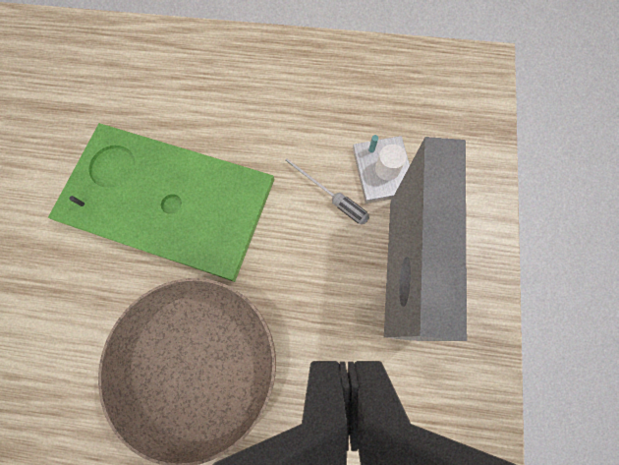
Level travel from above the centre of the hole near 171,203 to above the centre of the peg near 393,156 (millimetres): 216
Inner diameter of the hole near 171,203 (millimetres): 21
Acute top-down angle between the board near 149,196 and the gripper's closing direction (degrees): 19
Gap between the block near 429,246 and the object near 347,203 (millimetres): 20
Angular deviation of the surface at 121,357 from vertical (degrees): 12
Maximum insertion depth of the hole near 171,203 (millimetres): 6
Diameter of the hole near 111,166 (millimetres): 47
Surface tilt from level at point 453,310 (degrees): 0
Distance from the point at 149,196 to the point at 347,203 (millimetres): 194
